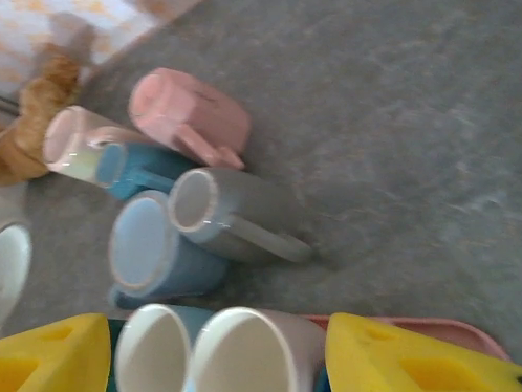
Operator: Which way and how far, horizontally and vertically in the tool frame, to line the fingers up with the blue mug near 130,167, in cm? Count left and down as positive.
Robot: (+8.8, +9.7)
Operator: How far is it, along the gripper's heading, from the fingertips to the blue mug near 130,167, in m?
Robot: 0.308
